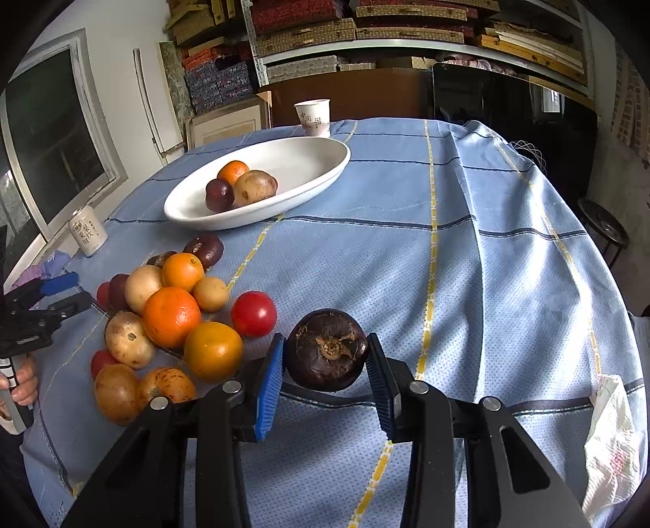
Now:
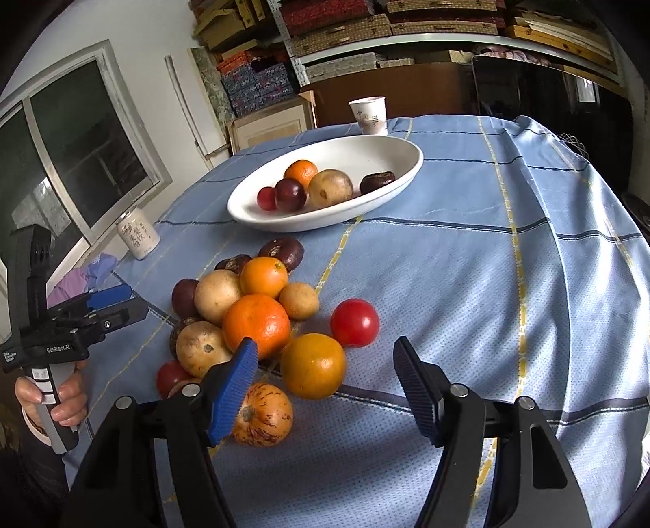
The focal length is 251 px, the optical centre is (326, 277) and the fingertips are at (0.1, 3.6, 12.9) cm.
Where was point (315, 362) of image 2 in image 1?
[207, 347]
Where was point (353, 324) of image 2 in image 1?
[249, 315]
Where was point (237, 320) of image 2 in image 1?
[153, 310]
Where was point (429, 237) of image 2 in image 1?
[343, 234]
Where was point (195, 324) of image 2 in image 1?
[122, 314]
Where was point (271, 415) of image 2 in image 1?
[173, 396]
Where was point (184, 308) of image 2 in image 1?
[117, 300]
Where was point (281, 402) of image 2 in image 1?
[183, 384]
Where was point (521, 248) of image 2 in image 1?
[439, 245]
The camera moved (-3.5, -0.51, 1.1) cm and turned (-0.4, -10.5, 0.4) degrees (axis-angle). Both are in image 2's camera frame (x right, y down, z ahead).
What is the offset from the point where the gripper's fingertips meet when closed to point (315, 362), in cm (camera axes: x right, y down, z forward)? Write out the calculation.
In image 1: (207, 347)
Lens distortion: too large to triangulate
Depth ≈ 12.2 cm
Right of the camera ≈ -0.6 cm
Down from the camera ≈ 4.3 cm
From the fingertips = (right, down, depth) − fingertips = (-0.6, 4.3, 12.2) − (0.1, 3.6, 12.9) = (-0.7, 0.7, -0.7) cm
If I closed now, would that point be between the fingertips? yes
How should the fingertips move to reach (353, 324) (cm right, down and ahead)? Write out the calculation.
In image 1: (249, 315)
Lens distortion: small
Without the rotation = (249, 315) rotated by (0.4, 10.5, -0.4) degrees = (297, 312)
Disparity in x = 297 − 353 = -56 px
Pixels from centre = 297 − 326 = -29 px
Depth = (focal length × move right − pixels from centre × move ahead) / disparity = (251 × (-3.5) − (-29) × 1.1) / (-56) = (-878.5 − (-31.9)) / (-56) = -846.6 / (-56) = 15.1 cm
Right of the camera = (x − centre x) × depth / focal length = (353 − 326) × 15.1 / 251 = 1.6 cm
Down from the camera = (y − centre y) × depth / focal length = (324 − 277) × 15.1 / 251 = 2.8 cm
From the fingertips = (right, down, depth) − fingertips = (1.6, 2.8, 15.1) − (0.1, 3.6, 12.9) = (1.5, -0.8, 2.2) cm
If I closed now, would that point be between the fingertips? no
